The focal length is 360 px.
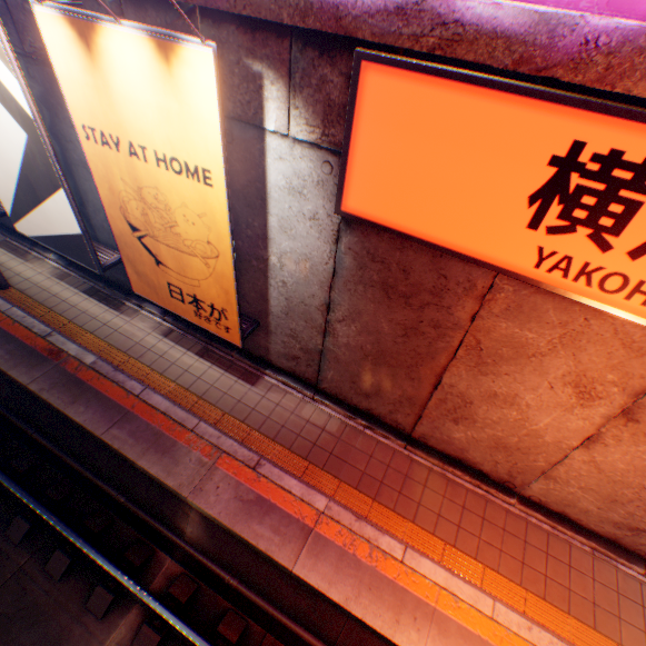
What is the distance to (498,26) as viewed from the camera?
2613 mm

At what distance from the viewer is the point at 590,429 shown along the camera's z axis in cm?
463

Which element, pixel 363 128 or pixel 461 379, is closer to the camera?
pixel 363 128

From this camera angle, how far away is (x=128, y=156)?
15.9 ft

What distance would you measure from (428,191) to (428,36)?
1.30 m

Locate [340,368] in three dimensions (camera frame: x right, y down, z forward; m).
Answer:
(0.33, 0.82, 6.46)

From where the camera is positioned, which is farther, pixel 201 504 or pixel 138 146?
pixel 201 504

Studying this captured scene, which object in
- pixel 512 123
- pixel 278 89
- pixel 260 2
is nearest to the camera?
pixel 512 123

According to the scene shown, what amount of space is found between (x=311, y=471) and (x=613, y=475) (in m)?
4.47

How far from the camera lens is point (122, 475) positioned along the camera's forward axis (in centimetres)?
681

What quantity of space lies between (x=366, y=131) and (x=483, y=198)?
1365 millimetres

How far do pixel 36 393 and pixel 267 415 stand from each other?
176 inches

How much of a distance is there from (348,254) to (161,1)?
3.55m

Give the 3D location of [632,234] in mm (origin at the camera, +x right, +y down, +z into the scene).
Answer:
(2702, -778, 3024)

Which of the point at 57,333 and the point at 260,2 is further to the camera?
the point at 57,333

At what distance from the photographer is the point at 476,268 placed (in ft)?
13.4

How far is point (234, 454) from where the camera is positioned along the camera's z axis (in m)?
6.41

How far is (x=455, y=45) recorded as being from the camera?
281 centimetres

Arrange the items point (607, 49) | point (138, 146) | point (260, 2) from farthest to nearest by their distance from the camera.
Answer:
point (138, 146) > point (260, 2) > point (607, 49)

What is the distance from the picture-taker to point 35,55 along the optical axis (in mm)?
5464

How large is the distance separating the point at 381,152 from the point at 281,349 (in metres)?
4.33

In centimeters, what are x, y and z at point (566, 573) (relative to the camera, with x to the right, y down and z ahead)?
(380, 390, 556)

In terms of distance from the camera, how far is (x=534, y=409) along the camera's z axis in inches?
192
